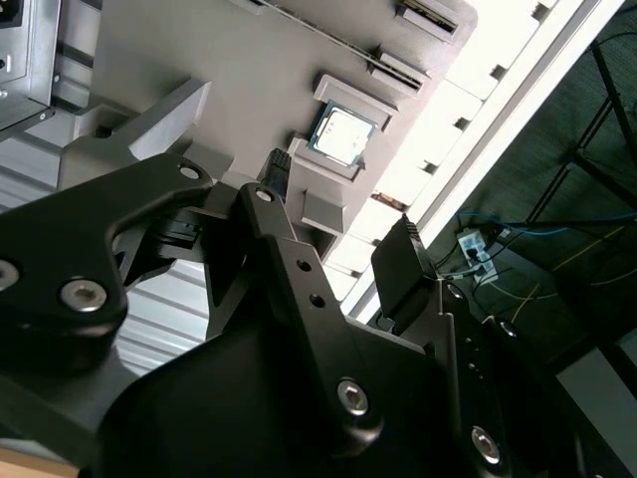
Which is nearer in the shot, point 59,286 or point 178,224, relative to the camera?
point 59,286

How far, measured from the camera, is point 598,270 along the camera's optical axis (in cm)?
135.3

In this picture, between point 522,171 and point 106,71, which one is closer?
point 106,71

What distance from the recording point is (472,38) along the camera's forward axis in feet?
0.837

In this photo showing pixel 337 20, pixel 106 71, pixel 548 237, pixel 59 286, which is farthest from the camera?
pixel 548 237

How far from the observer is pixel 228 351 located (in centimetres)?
7.1

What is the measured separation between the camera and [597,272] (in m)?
1.356

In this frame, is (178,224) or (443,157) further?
(443,157)

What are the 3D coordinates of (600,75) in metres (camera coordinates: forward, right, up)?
(1.021, 0.743, 0.425)

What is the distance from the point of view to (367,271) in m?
0.364

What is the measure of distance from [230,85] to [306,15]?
6.7cm

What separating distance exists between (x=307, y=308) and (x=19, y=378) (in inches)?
1.85

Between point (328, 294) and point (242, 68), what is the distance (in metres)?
0.223

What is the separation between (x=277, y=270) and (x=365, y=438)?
0.126ft

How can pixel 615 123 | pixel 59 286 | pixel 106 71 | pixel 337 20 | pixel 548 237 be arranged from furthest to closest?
pixel 548 237 → pixel 615 123 → pixel 106 71 → pixel 337 20 → pixel 59 286

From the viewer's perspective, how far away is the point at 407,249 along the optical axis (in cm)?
14.5

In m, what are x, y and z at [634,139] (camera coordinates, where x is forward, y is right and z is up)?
(0.883, 0.719, 0.220)

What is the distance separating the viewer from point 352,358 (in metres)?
0.073

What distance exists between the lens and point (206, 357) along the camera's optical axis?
6.8cm

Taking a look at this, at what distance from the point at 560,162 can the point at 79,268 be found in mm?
1352

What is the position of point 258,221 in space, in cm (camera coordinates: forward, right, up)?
(10.2, -1.5, 0.4)

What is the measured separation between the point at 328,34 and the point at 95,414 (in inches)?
9.87

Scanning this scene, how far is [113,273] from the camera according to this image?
68 millimetres
